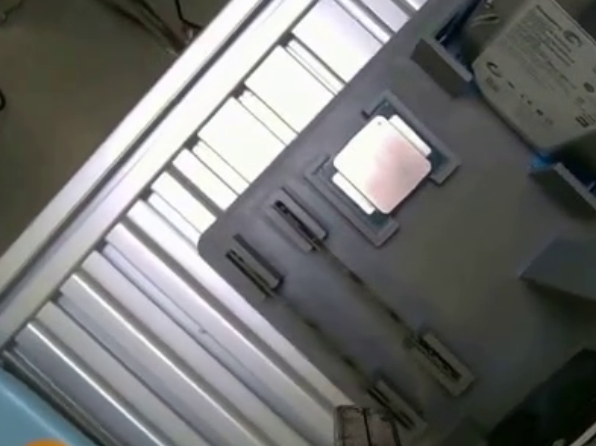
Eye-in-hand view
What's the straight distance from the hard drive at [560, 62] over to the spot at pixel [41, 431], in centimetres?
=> 30.1 cm
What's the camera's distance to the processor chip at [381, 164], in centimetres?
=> 31.9 cm
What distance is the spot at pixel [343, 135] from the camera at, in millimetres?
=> 333 mm
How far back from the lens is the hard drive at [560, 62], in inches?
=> 9.3 in
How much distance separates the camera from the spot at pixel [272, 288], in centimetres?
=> 33.5 cm
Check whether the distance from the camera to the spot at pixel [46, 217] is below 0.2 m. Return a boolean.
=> False
